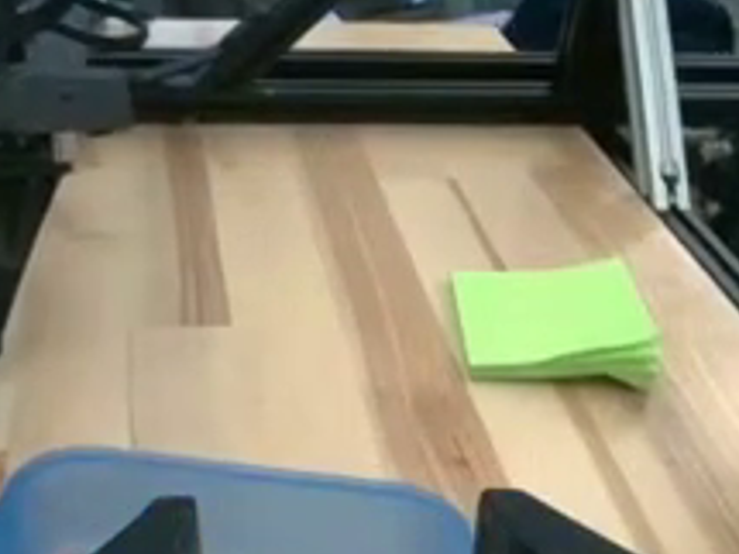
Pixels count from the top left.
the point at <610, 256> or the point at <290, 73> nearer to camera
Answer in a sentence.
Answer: Between the point at <610, 256> and the point at <290, 73>, the one closer to the camera is the point at <610, 256>.
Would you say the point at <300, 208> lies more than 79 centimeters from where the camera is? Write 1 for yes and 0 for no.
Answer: 0
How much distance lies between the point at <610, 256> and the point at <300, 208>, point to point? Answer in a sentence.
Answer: A straight line from the point at <610, 256> to the point at <300, 208> would be 15.4 centimeters long.
